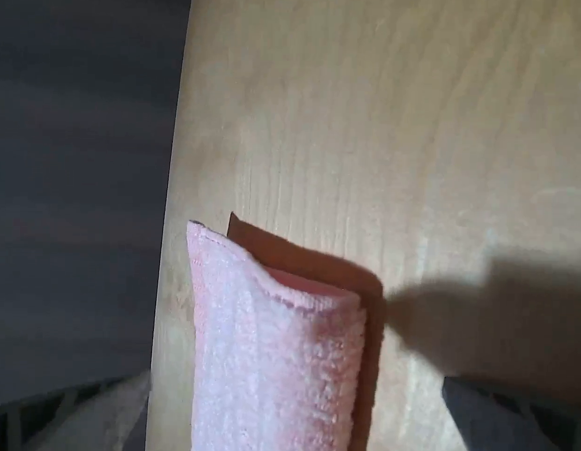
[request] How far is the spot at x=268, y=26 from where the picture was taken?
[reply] It's about 26.7cm away.
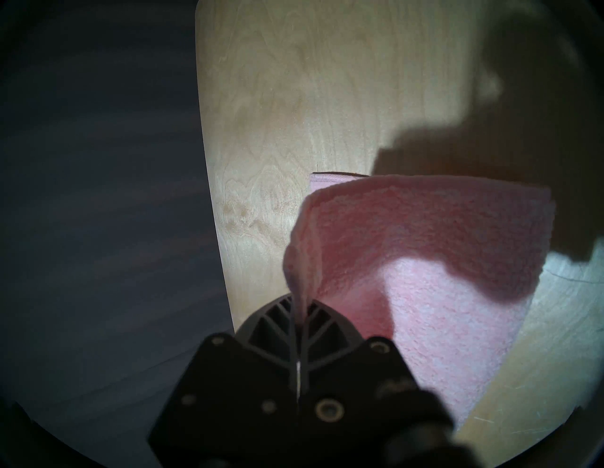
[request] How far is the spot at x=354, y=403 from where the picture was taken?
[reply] It's about 5.1cm away.
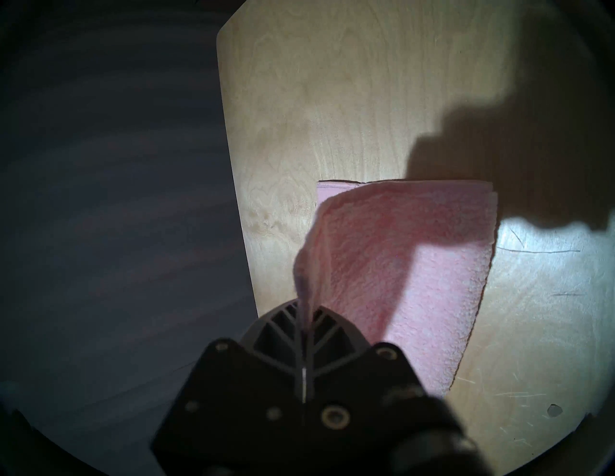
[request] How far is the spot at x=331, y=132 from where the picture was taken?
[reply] It's about 22.6cm away.
